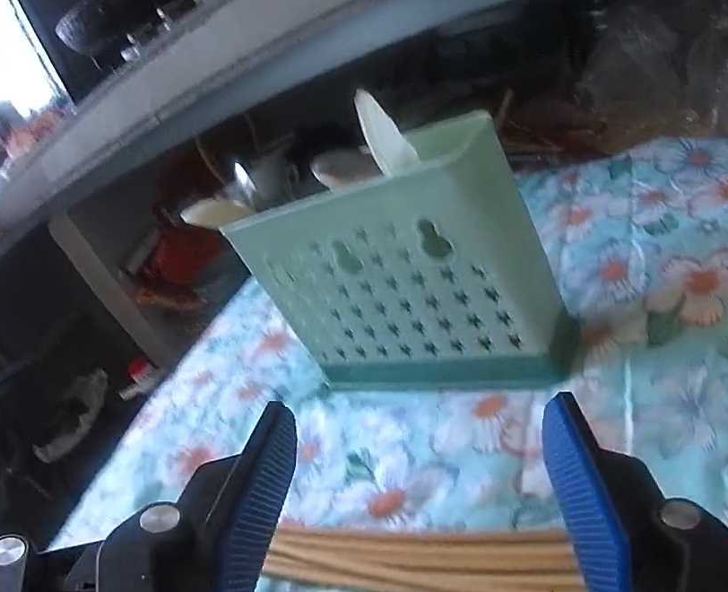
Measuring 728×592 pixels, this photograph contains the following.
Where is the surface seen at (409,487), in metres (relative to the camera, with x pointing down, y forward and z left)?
(0.101, 0.278, -0.023)

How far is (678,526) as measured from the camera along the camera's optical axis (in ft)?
0.218

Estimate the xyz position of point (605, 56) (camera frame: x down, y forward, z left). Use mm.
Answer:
(-265, 525, -262)

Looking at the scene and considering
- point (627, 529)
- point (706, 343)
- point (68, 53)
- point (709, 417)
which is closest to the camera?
point (627, 529)

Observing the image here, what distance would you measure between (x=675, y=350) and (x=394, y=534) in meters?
0.173

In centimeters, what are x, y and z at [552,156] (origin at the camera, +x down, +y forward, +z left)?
(-14.9, 55.1, -20.0)

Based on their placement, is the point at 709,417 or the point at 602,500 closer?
the point at 602,500

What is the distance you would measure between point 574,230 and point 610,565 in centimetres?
34.7

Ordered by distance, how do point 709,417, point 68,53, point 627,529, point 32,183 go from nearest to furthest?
point 627,529 < point 709,417 < point 32,183 < point 68,53

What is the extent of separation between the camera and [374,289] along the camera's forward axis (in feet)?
1.023

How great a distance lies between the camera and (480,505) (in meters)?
0.250

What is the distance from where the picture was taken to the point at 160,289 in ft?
3.358

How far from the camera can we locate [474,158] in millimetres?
239

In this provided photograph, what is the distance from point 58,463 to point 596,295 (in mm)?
1173

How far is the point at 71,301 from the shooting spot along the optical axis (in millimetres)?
1451

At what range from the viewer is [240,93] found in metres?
0.559

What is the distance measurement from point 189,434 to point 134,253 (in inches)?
27.97

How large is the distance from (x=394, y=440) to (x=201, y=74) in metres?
0.403

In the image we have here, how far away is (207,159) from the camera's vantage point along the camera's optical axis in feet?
3.764

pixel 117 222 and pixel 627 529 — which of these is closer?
pixel 627 529

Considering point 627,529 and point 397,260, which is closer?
point 627,529

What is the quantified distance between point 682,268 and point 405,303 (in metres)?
0.169

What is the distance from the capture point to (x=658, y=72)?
1.624 feet
